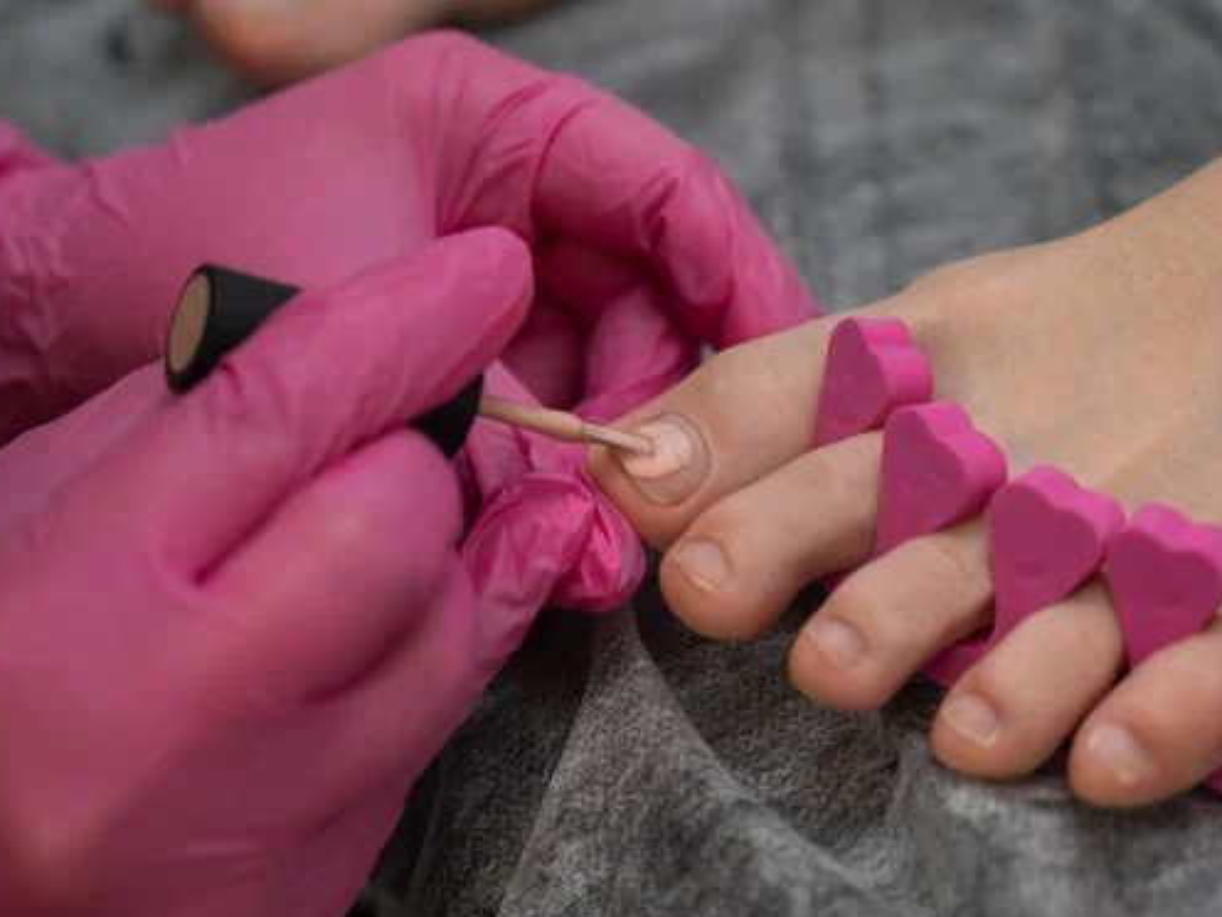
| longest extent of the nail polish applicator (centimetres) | 7.7 |
